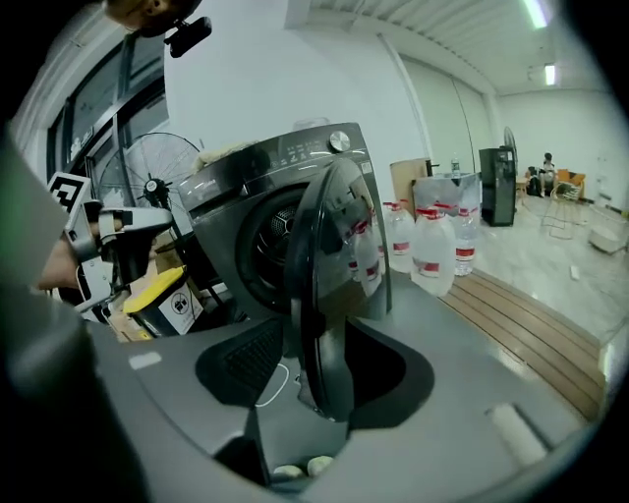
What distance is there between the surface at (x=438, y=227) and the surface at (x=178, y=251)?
about 193.9 cm
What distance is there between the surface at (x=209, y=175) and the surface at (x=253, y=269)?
about 30.7 cm
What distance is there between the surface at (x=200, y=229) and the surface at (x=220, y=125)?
about 103.2 cm
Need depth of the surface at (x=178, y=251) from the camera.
about 108.7 cm
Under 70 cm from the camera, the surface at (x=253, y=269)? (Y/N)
Y
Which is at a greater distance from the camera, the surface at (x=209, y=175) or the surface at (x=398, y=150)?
the surface at (x=398, y=150)
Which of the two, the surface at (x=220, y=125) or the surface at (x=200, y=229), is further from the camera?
the surface at (x=220, y=125)
